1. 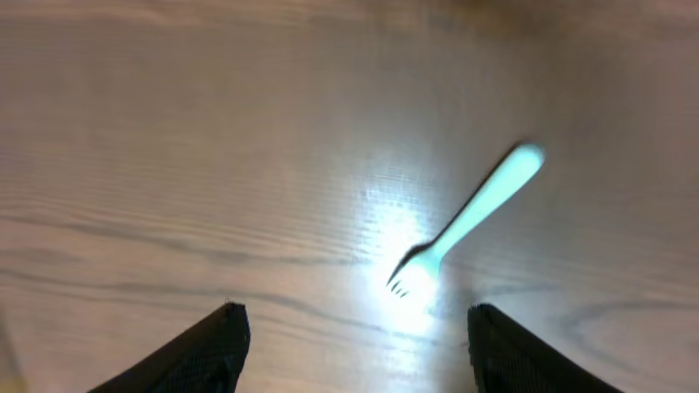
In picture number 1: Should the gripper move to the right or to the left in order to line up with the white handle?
right
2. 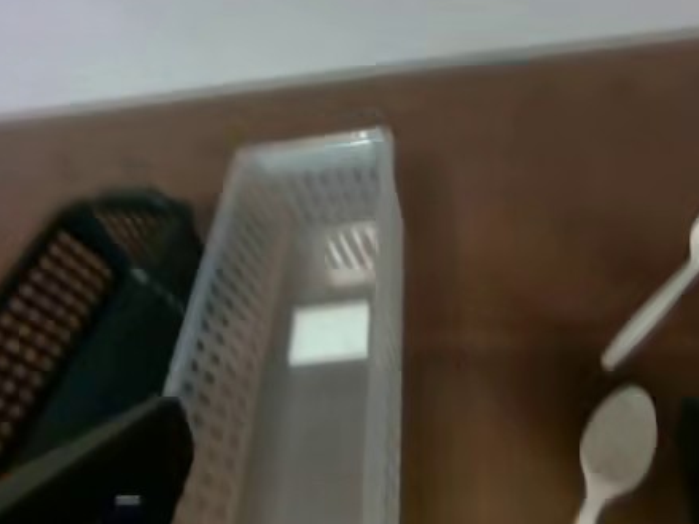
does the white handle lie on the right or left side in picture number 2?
right
